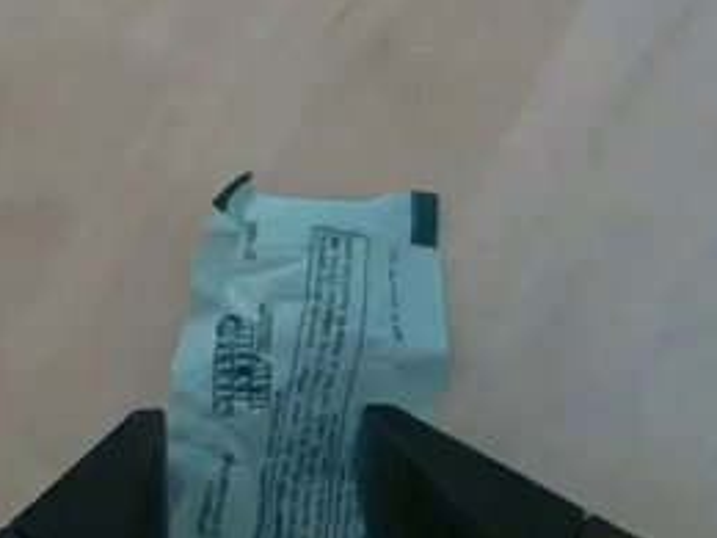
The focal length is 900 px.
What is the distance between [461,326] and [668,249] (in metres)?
0.03

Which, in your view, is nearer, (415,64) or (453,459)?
(453,459)

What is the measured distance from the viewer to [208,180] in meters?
0.12

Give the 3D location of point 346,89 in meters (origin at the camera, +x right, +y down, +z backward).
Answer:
(-0.002, -0.025, -0.127)

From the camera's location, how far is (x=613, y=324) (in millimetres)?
116

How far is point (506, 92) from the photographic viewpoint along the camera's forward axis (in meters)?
0.13

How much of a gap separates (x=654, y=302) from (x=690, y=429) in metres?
0.01

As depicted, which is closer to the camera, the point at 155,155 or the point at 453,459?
the point at 453,459

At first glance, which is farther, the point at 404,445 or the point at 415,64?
the point at 415,64

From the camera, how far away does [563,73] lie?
0.13 metres

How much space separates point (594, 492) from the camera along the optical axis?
110mm

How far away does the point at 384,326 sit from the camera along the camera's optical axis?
0.11 meters

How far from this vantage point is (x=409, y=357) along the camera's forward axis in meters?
0.11

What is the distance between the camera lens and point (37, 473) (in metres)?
0.11

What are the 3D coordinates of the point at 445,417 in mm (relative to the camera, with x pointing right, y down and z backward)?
(10, 18, -113)

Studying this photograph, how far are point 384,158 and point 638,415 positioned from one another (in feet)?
0.15

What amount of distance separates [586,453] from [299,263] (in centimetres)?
4.0

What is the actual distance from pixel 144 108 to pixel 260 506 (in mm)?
60

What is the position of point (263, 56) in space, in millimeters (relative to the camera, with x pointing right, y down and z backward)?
(-14, -31, -130)

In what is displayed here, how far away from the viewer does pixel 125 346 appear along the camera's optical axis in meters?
0.12
